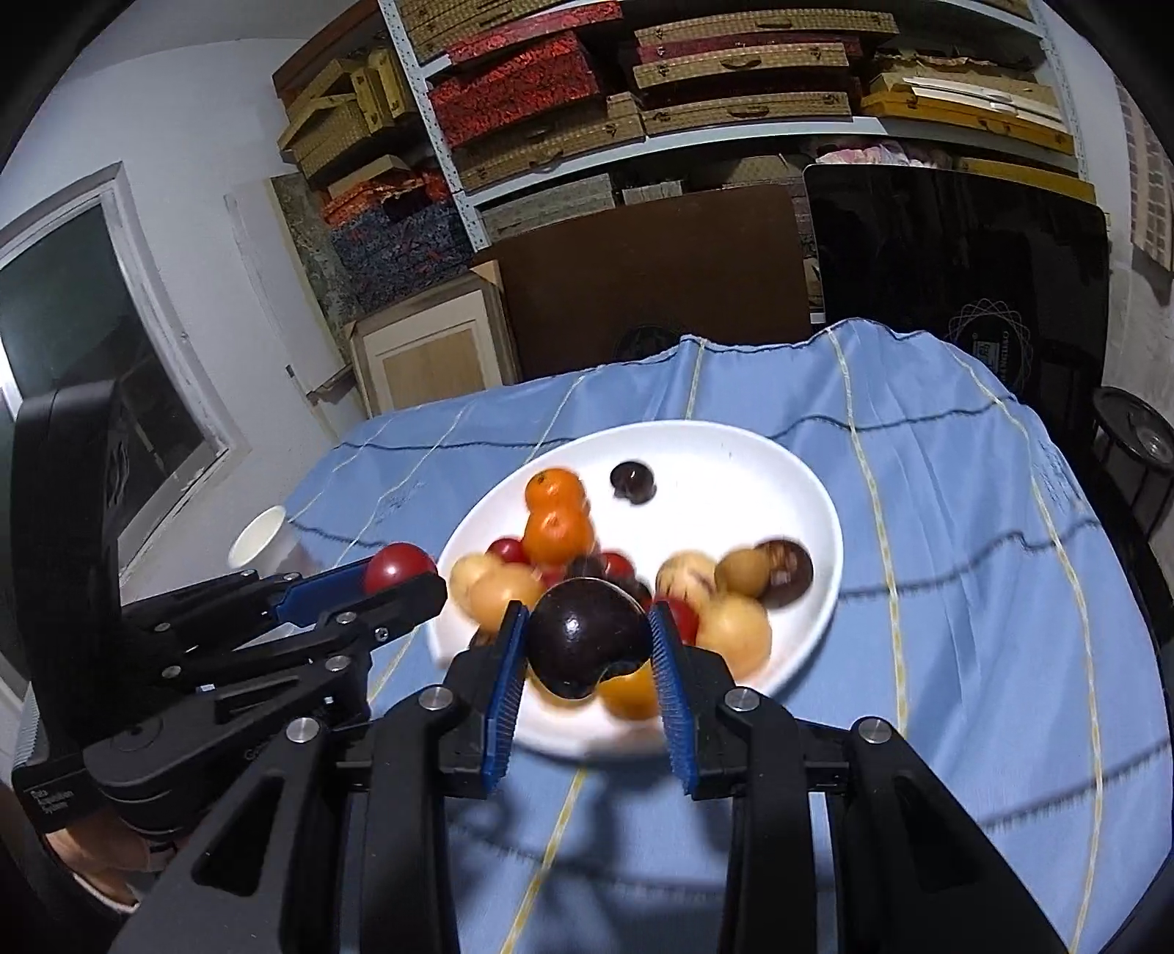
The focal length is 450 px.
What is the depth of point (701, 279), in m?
1.036
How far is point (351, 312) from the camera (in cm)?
142.9
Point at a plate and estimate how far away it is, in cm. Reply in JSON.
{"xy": [771, 470], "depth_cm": 28.9}
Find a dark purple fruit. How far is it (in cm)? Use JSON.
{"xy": [588, 635], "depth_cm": 11.1}
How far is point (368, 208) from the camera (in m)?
1.181
